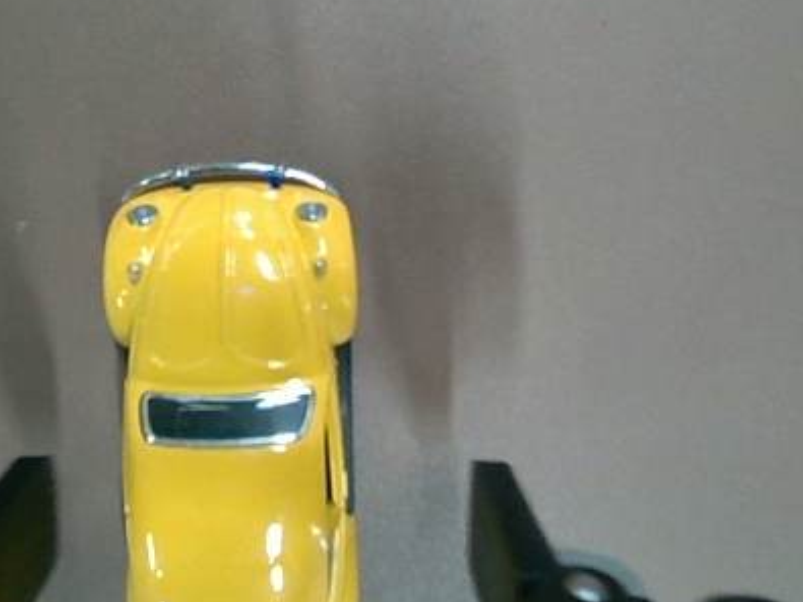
distance from fingertips to the yellow beetle car?
a. 11 cm b. 21 cm c. 6 cm
-> c. 6 cm
